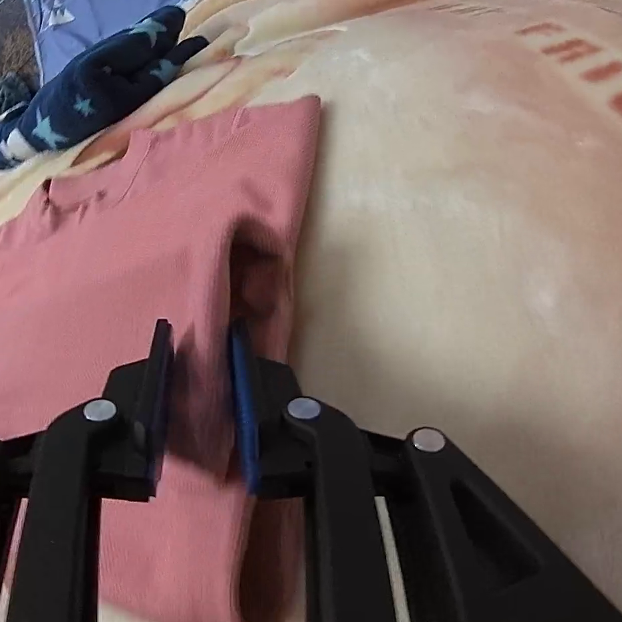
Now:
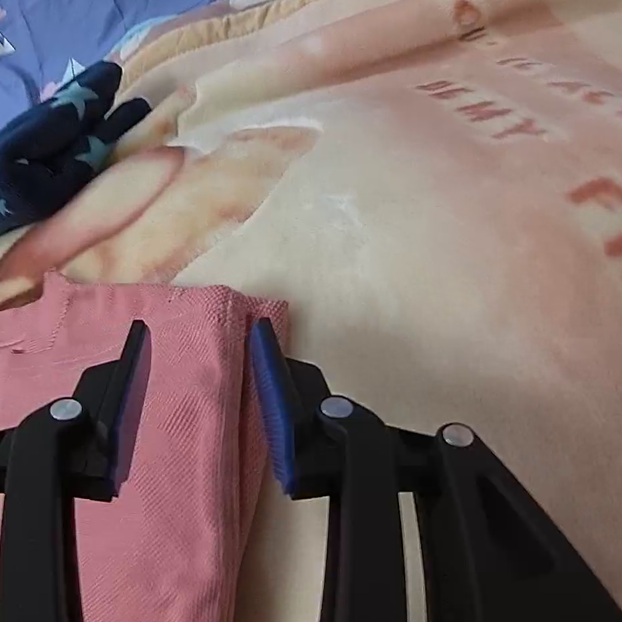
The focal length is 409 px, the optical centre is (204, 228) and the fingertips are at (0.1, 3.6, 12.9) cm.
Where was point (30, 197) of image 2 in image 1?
[112, 98]
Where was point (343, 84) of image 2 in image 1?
[369, 15]
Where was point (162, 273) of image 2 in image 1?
[229, 110]
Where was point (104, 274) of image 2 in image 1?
[181, 123]
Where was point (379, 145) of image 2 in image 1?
[395, 39]
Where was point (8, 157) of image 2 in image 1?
[94, 66]
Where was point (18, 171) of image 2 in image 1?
[102, 77]
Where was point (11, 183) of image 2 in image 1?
[97, 85]
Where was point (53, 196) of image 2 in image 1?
[130, 100]
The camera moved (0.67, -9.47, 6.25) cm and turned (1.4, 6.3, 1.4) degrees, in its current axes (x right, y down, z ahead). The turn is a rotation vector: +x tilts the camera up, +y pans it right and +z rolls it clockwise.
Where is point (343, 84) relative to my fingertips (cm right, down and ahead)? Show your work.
In image 1: (369, 15)
Lens distortion: too large to triangulate
Estimated depth: about 31.4 cm
Right of the camera: about 11.6 cm
Down from the camera: about -12.0 cm
From the fingertips = (right, down, depth) - fingertips = (11.6, -12.0, 31.4) - (0.1, 3.6, 12.9) = (11.5, -15.6, 18.5) cm
If I closed now, would that point be between the fingertips? no
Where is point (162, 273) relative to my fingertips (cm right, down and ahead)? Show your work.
In image 1: (229, 110)
Lens distortion: small
Without the rotation = (229, 110) rotated by (-1.4, -6.3, -1.4) degrees = (181, 121)
Disparity in y = 121 - 273 = -152 px
Pixels from centre = 121 - 228 = -107 px
Depth = (focal length * move down - pixels from centre * move ahead) / disparity = (409 * (-9.47) - (-107) * 6.25) / (-152) = (-3873.23 - (-668.75)) / (-152) = -3204.48 / (-152) = 21.1 cm
Right of the camera = (x - centre x) * depth / focal length = (162 - 204) * 21.1 / 409 = -2.2 cm
Down from the camera = (y - centre y) * depth / focal length = (273 - 228) * 21.1 / 409 = 2.3 cm
From the fingertips = (right, down, depth) - fingertips = (-2.2, 2.3, 21.1) - (0.1, 3.6, 12.9) = (-2.3, -1.3, 8.2) cm
If I closed now, would that point be between the fingertips? no
